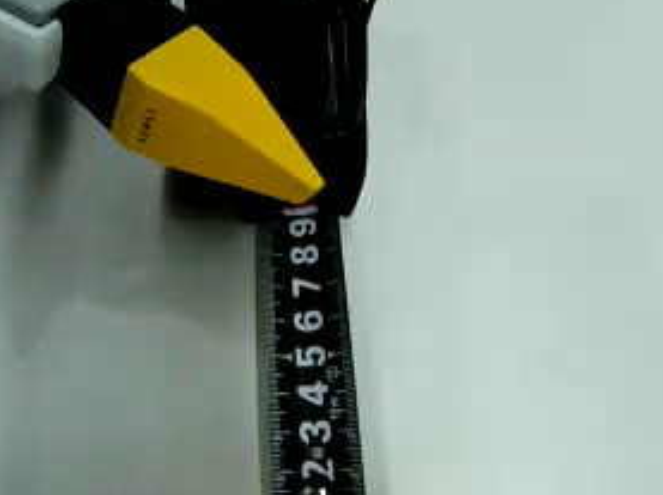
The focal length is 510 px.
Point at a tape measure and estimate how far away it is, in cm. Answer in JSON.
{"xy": [314, 484], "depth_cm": 11.2}
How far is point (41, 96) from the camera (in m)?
0.196
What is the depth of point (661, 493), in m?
0.121
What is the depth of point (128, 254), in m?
0.162
